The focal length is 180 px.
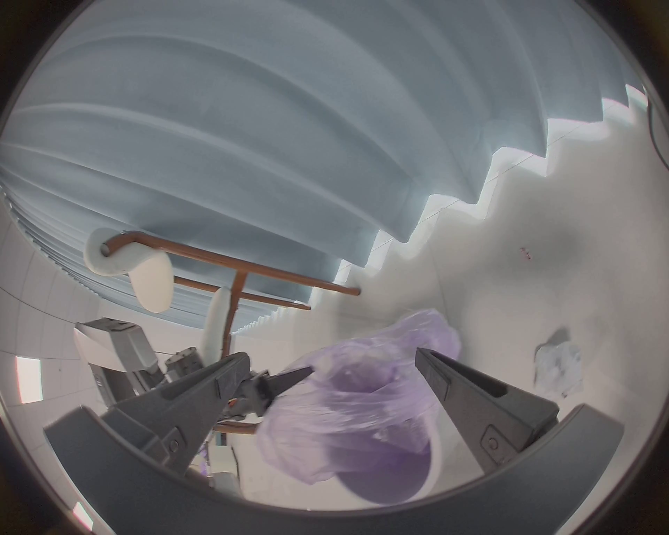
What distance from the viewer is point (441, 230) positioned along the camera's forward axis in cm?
44.5

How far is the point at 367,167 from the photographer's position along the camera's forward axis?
1.148 feet

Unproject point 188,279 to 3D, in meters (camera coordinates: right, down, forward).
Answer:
(-0.579, 0.052, 0.595)

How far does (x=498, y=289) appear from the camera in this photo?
29.0 centimetres

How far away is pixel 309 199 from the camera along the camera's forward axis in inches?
18.21

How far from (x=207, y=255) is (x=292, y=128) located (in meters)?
0.350

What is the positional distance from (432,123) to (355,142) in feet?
0.480

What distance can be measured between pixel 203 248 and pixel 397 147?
2.047 ft

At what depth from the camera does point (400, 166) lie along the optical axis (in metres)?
0.371

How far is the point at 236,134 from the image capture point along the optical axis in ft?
0.807

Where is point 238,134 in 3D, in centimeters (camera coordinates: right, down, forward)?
(-16.6, -22.8, 24.7)

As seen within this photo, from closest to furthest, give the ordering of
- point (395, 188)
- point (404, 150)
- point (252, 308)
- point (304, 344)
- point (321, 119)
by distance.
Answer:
1. point (321, 119)
2. point (404, 150)
3. point (395, 188)
4. point (304, 344)
5. point (252, 308)

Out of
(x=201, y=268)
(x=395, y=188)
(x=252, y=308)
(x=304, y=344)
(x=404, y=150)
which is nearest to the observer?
(x=404, y=150)

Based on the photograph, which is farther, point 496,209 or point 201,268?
point 201,268

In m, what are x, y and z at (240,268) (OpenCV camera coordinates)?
(-0.244, 0.007, 0.439)

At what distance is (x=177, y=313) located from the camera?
5.282 feet

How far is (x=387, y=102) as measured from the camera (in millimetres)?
221

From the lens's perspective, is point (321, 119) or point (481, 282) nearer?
point (321, 119)

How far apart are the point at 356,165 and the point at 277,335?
103.0 cm

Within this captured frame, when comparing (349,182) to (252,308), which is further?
(252,308)

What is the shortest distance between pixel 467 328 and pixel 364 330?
0.289 m

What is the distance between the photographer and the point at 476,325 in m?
0.308

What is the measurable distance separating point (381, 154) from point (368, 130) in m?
0.063
